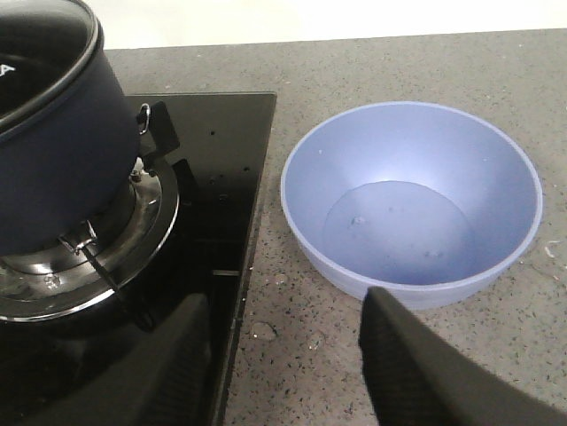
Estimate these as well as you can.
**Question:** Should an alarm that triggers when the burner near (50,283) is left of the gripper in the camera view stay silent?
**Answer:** no

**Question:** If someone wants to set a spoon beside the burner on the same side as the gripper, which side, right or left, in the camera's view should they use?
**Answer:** right

